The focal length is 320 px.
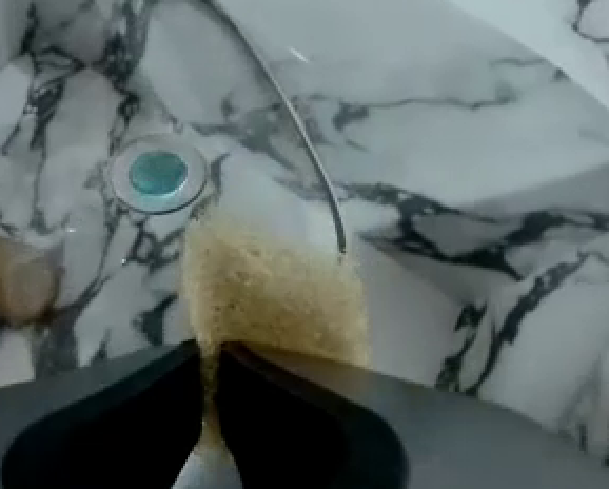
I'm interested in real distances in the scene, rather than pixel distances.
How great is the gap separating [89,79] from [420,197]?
24.7cm

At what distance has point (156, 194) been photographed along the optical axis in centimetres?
16.5

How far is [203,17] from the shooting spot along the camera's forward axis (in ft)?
0.393

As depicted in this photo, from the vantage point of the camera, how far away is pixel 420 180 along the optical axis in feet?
0.469

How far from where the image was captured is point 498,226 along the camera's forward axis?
14.1cm

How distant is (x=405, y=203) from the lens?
158 mm

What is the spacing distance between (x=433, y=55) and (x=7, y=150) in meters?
0.243

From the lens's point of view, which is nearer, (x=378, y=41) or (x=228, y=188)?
(x=378, y=41)

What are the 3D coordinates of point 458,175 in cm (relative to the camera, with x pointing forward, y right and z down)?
(13.2, 6.5, -2.6)

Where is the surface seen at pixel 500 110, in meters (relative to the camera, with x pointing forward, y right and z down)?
(0.102, 0.070, -0.043)

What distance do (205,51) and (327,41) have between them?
68mm

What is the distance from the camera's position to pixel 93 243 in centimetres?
14.2

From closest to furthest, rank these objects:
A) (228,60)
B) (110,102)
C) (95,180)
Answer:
(228,60), (95,180), (110,102)

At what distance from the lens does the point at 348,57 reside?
111 mm

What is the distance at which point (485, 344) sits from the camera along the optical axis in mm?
153

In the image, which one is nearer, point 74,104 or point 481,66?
point 481,66

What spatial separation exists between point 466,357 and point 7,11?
0.400 meters
